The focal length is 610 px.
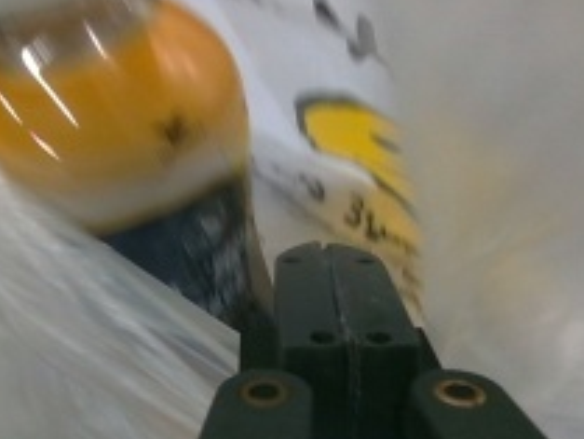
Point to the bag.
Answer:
(26, 353)

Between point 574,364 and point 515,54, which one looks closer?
point 574,364

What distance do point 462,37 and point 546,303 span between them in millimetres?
160

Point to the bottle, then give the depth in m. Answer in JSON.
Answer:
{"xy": [110, 118], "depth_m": 0.111}

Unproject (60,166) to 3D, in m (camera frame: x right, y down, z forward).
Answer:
(-0.040, -0.009, 0.104)

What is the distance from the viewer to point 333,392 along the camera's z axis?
0.078m

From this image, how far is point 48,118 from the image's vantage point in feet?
0.332

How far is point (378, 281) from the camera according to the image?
0.098 meters

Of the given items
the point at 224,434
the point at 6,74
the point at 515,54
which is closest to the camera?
the point at 224,434

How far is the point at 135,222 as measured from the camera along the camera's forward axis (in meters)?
0.103

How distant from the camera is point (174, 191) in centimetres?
11.6

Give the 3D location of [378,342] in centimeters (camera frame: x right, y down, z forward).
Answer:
(1.2, 1.7, 8.2)

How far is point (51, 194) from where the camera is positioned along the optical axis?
9.8cm

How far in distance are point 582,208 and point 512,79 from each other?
0.082 meters

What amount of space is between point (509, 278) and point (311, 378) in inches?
7.39

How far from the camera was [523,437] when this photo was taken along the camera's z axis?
0.197 feet

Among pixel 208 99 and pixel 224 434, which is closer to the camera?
pixel 224 434

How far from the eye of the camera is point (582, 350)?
0.222m

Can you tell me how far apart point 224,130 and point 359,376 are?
6.3 centimetres
